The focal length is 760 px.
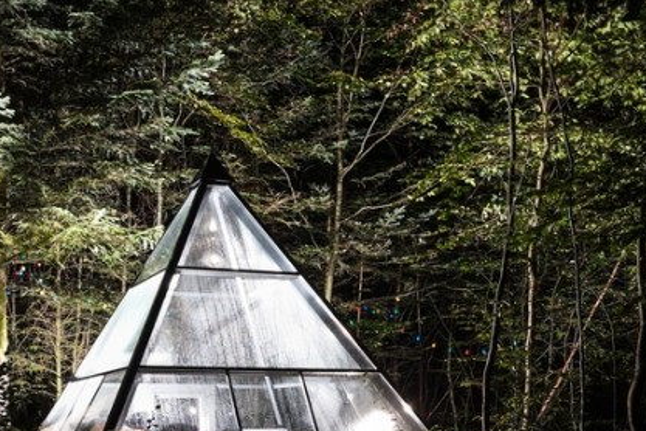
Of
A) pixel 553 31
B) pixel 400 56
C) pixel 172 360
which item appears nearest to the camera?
pixel 172 360

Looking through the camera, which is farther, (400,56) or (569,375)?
(400,56)

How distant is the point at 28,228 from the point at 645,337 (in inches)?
314

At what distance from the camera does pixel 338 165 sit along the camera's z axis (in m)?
14.5

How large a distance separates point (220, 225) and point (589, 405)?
11534 millimetres

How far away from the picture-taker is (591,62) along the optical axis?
376 inches

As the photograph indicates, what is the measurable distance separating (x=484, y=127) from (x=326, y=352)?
4.72 metres

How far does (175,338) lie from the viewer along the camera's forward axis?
26.7 ft

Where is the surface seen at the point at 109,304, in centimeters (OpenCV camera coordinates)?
(-341, 142, 1175)

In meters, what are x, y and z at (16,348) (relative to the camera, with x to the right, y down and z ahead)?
(-5.78, 2.50, 13.69)

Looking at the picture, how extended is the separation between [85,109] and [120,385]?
4.74 meters

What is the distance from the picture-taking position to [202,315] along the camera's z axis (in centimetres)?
846

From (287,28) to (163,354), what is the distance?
785 cm

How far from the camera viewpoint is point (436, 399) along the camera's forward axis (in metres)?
18.3

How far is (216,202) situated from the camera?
9279 millimetres

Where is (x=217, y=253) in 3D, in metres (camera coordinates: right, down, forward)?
(-1.27, 0.45, 8.97)

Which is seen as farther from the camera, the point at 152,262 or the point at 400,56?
the point at 400,56

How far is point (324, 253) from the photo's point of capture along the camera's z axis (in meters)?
14.5

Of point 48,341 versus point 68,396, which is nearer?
point 68,396

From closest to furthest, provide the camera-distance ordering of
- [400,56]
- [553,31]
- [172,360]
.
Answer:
[172,360]
[553,31]
[400,56]

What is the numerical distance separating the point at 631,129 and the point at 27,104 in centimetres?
841

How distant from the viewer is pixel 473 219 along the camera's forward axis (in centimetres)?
1243

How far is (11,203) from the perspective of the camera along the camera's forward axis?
10.9 m
